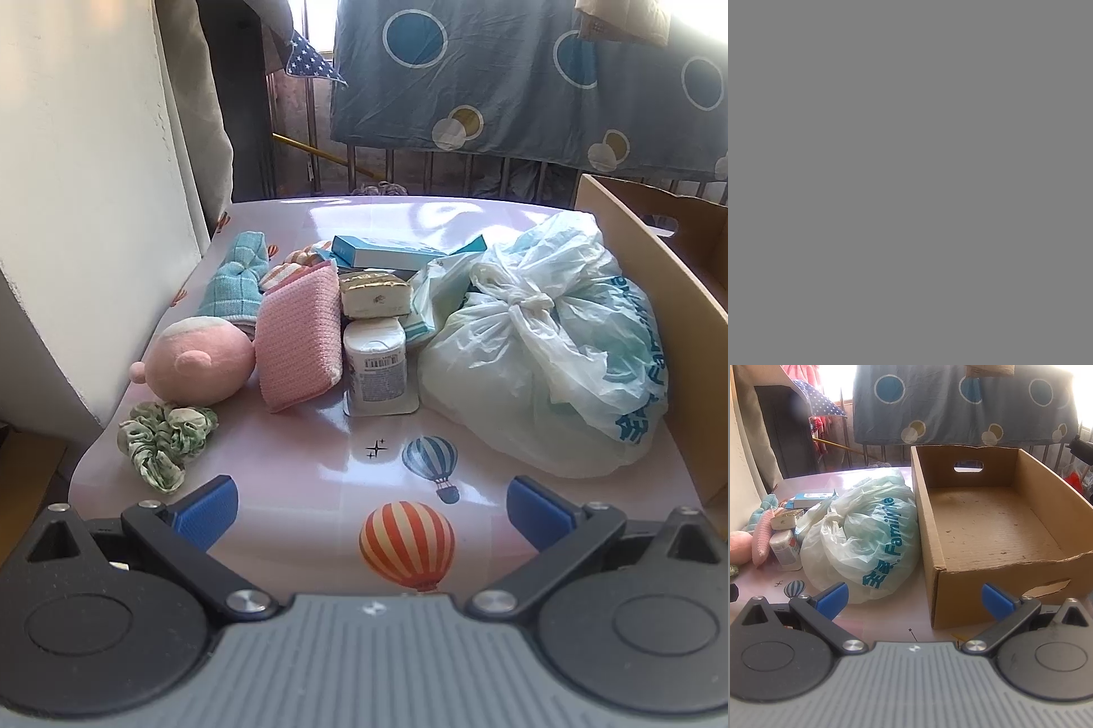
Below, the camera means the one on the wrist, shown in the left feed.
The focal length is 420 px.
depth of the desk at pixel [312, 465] Close to 28.5 centimeters.
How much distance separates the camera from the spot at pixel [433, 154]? Roughly 143.9 centimeters from the viewpoint.
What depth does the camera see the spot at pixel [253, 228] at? Estimated at 56.2 centimeters.
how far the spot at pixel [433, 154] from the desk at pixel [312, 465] 147.8 centimeters
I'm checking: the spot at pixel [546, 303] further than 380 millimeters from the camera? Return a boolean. false
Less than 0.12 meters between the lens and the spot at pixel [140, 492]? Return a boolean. false
